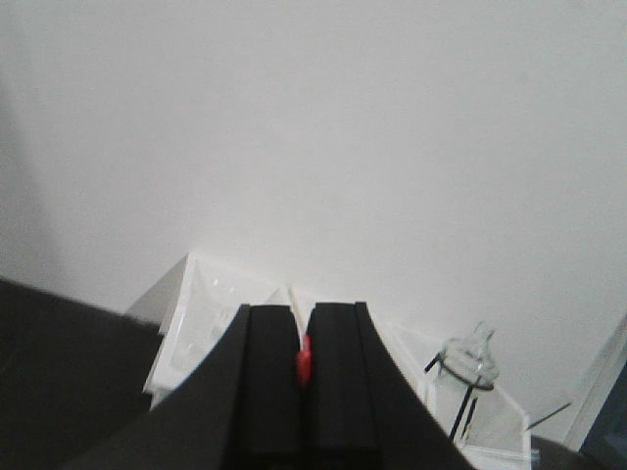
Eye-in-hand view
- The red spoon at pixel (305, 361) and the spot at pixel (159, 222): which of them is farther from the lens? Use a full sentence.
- In terms of distance to the camera, between the red spoon at pixel (305, 361) and the spot at pixel (159, 222) the larger belongs to the spot at pixel (159, 222).
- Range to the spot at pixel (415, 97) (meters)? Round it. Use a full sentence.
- The range from the camera to the spot at pixel (415, 97) is 0.71 meters.
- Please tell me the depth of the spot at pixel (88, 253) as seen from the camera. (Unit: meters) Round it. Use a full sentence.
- Along the camera's viewing axis, the spot at pixel (88, 253) is 0.66 meters out.
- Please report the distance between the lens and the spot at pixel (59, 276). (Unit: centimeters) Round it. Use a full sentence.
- From the viewpoint of this photo, the spot at pixel (59, 276) is 66 centimeters away.
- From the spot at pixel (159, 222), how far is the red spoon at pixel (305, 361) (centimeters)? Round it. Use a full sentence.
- The red spoon at pixel (305, 361) lies at a distance from the spot at pixel (159, 222) of about 62 centimeters.
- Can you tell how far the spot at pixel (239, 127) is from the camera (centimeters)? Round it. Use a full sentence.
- Measured from the camera, the spot at pixel (239, 127) is 67 centimeters away.
